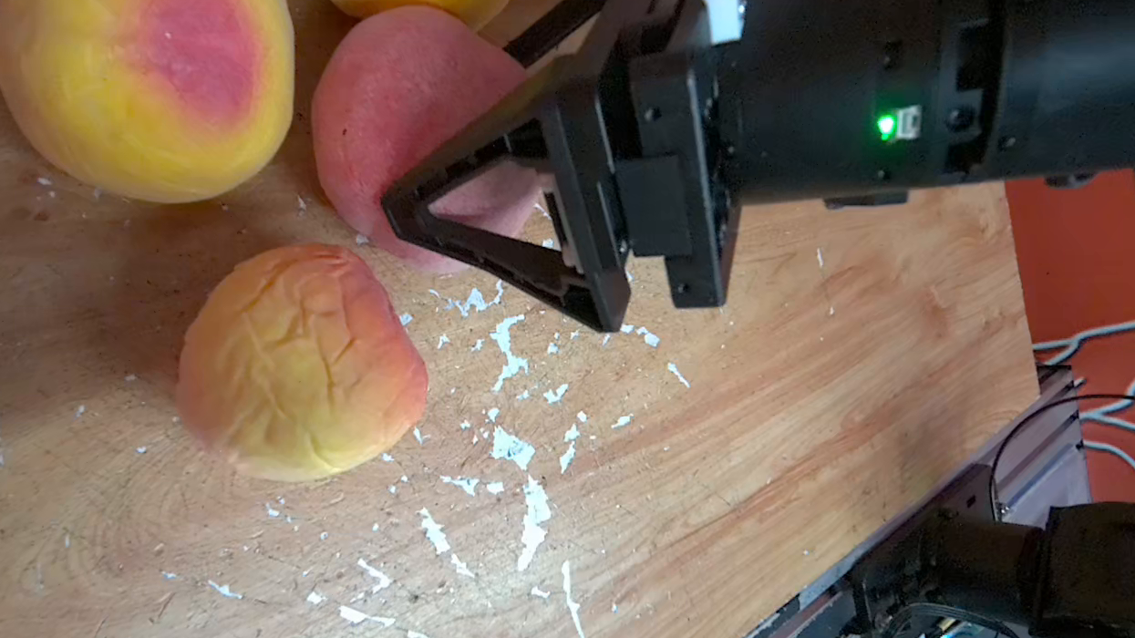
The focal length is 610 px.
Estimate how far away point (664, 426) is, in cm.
32.2
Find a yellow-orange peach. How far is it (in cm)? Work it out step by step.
Location: (301, 377)
Endpoints: (185, 425), (396, 314)
Apparent span = sqrt((396 - 185)**2 + (425 - 314)**2) = 238 px
Actual span ~ 6.7 cm
Depth = focal length * actual span / apparent span = 610 * 6.7 / 238 = 17.2 cm
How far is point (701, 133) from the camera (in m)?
0.14
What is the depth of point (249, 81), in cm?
16.3
